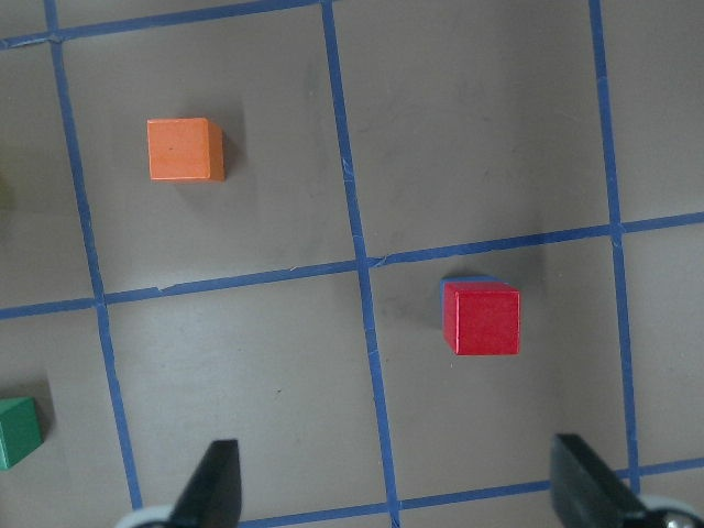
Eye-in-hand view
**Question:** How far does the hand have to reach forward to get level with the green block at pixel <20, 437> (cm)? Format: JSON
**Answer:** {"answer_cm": 28.5}

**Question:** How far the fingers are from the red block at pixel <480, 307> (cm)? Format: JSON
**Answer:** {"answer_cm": 23.9}

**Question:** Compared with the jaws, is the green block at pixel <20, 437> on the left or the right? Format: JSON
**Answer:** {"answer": "left"}

